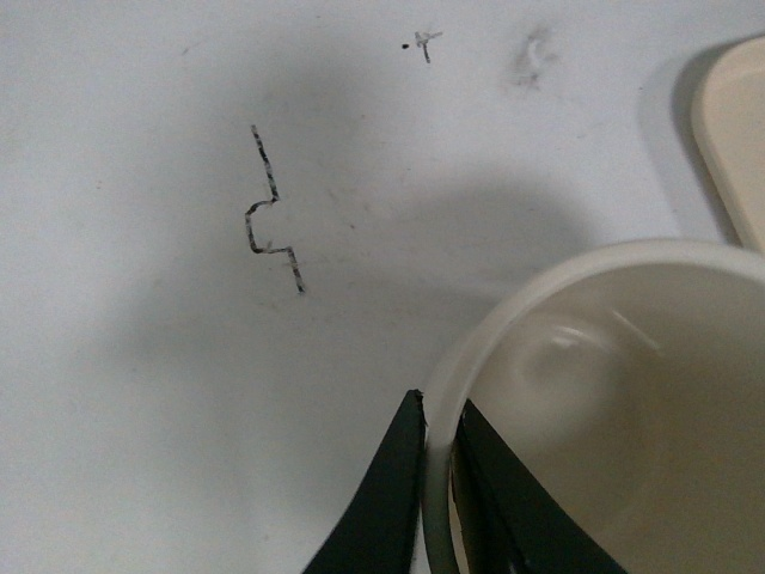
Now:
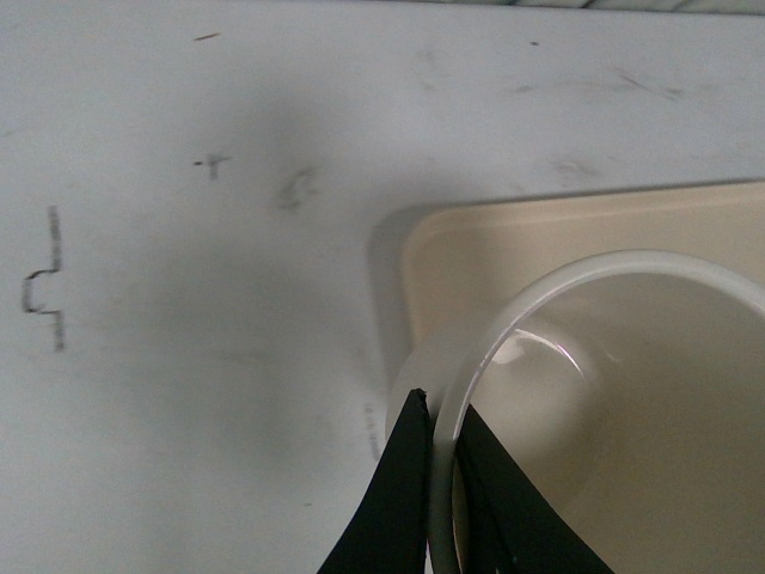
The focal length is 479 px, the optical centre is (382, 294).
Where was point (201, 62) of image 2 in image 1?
out of view
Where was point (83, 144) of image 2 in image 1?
[268, 46]
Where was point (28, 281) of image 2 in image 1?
[249, 216]
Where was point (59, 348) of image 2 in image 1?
[300, 291]
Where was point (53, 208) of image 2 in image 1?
[254, 128]
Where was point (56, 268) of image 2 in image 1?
[275, 197]
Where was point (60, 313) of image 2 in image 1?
[291, 250]
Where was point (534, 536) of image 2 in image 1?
on the gripper
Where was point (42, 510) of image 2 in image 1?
[329, 480]
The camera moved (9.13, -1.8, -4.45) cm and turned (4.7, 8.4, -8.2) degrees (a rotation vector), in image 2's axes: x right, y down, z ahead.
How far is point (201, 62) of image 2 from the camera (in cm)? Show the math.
Same point in image 1: out of view, so can't triangulate
Estimated depth ≈ 26.8 cm
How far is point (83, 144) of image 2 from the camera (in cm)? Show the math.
Same point in image 1: (268, 46)
Lens distortion: small
With the camera's turn undone = (268, 46) rotated by (-4.7, -8.4, 8.2) degrees = (232, 67)
Shift in x = 232 - 83 = 149 px
Pixels from centre = 232 - 382 = -150 px
Depth = (focal length · move right - pixels from centre · move ahead) / shift = (479 · 9.13 - (-150) · (-4.45)) / 149 = (4373.27 - 667.5) / 149 = 3705.77 / 149 = 24.9 cm
